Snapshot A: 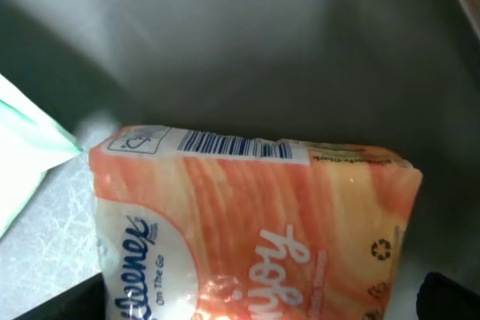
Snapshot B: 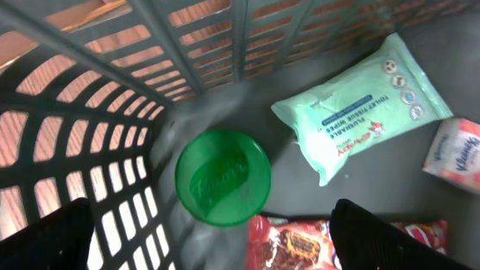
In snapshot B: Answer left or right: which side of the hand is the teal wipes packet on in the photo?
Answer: Right
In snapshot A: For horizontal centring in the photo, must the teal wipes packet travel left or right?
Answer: Right
